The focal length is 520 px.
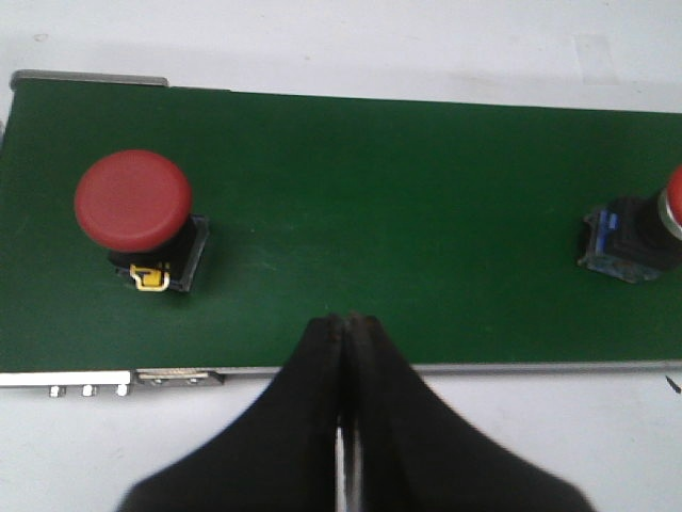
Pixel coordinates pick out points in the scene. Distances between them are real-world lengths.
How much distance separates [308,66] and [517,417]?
269 millimetres

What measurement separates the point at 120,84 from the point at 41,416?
182 mm

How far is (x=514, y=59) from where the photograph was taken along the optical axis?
0.400 metres

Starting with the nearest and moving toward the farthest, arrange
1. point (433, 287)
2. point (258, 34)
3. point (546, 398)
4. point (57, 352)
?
point (57, 352) < point (433, 287) < point (546, 398) < point (258, 34)

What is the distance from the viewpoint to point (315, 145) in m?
0.280

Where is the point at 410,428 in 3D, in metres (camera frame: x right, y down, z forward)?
(0.010, 0.027, 0.072)

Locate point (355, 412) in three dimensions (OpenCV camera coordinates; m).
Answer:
(0.002, 0.032, 0.094)

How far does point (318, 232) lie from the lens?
26.5cm

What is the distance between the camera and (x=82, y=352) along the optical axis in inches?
9.12

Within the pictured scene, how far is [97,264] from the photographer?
0.245m

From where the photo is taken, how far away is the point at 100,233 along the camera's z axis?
0.192 m

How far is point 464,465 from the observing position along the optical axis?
64 mm

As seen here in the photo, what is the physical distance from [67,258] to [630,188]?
297 millimetres

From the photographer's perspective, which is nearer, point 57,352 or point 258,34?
point 57,352

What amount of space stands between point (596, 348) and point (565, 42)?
25.8cm

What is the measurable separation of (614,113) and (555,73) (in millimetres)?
101

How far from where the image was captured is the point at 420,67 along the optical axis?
0.386 m

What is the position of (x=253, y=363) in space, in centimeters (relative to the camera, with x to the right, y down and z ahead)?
(-4.1, 6.0, 23.9)

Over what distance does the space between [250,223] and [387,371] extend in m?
0.181

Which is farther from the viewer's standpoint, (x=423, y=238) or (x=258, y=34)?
(x=258, y=34)

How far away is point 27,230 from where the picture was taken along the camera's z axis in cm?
24.6

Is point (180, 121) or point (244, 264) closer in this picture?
point (244, 264)

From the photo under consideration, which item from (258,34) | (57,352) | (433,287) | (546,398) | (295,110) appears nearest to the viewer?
(57,352)
